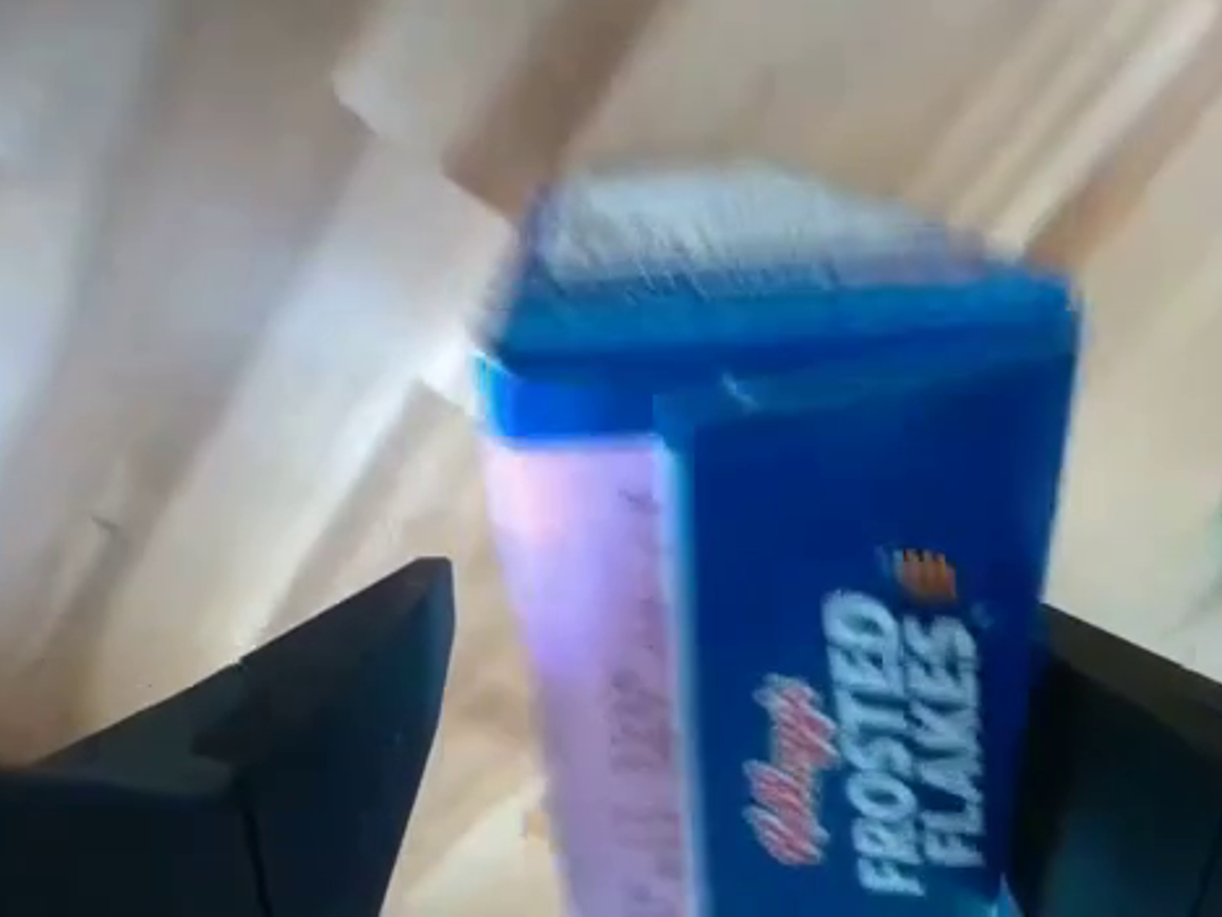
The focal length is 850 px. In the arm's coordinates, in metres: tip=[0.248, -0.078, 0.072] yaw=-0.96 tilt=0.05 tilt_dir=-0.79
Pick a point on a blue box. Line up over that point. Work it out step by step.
Blue box: at (795, 552)
Where the gripper would land: (695, 603)
Gap right in the image ≈ 0.001 m
Gap up in the image ≈ 0.028 m
Image right, in the arm's axes = (cos(yaw), sin(yaw)) = (cos(-0.96), sin(-0.96)) = (0.574, -0.819)
Image up, in the arm's axes = (-sin(yaw), cos(yaw)) = (0.819, 0.574)
Move = gap right · image right + gap up · image up = 0.001 · (0.574, -0.819) + 0.028 · (0.819, 0.574) = (0.024, 0.015) m
New position = tip + move = (0.248, -0.078) + (0.024, 0.015) = (0.272, -0.063) m
Distance to move = √(0.024² + 0.015²) = 0.028 m
Lined up before the move (within 0.02 m)? 0.028 ≥ 0.02, so no
